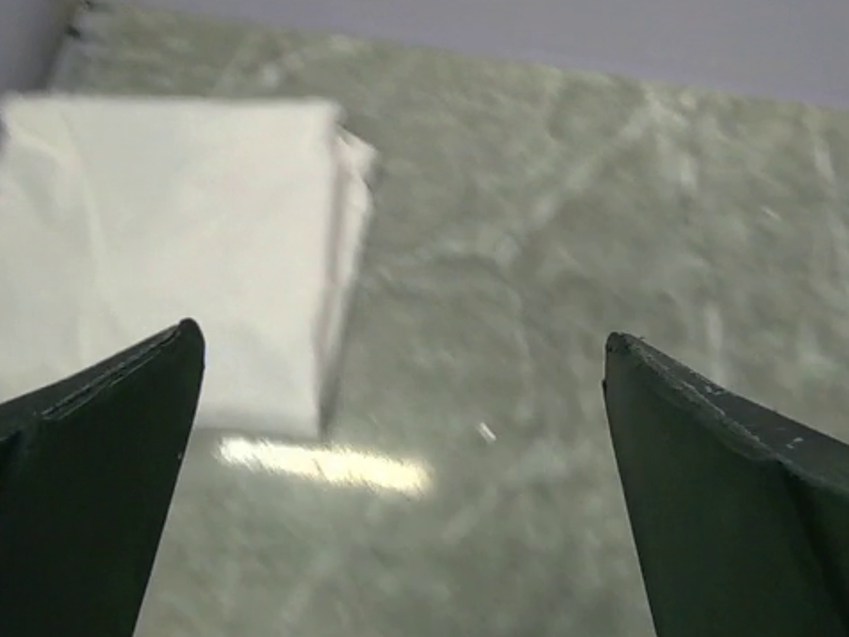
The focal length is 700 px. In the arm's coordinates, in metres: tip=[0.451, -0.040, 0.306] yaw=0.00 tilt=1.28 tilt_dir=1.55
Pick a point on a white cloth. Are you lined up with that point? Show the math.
White cloth: at (132, 215)
Where the gripper would land, going straight down: (395, 482)
Gap right in the image ≈ -0.171 m
Gap up in the image ≈ 0.156 m
Image right, in the arm's axes = (cos(yaw), sin(yaw)) = (cos(0.00), sin(0.00)) = (1.000, 0.000)
Image up, in the arm's axes = (-sin(yaw), cos(yaw)) = (0.000, 1.000)
Move = gap right × image right + gap up × image up = -0.171 × (1.000, 0.000) + 0.156 × (0.000, 1.000) = (-0.171, 0.156) m
Goal = tip + move = (0.451, -0.040) + (-0.171, 0.156) = (0.280, 0.116) m
Length of the move = √((-0.171)² + 0.156²) = 0.231 m
Lined up (within 0.02 m)? 0.231 ≥ 0.02, so no
